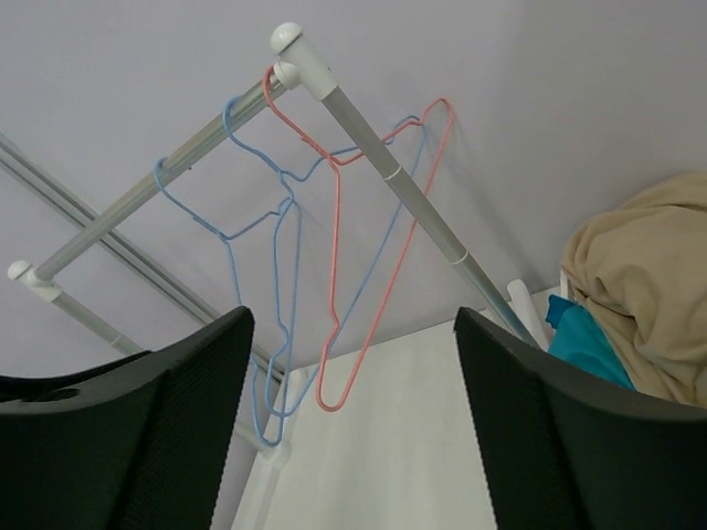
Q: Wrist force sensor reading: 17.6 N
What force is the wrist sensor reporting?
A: The wrist sensor is reporting a force of 17.6 N.
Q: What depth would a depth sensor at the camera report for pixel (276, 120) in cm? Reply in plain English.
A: In camera coordinates, pixel (276, 120) has a depth of 60.1cm.
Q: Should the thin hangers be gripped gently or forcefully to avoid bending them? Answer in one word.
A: Gently
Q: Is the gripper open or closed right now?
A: The gripper is open, with a wide gap between its two dark fingers.
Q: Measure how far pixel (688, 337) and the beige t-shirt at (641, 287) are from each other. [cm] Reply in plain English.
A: The beige t-shirt at (641, 287) lies at a distance from pixel (688, 337) of about 5.9cm.
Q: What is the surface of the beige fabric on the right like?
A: Wrinkled, with soft folds
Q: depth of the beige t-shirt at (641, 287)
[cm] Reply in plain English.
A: From the viewpoint of this photo, the beige t-shirt at (641, 287) is 41.8cm away.
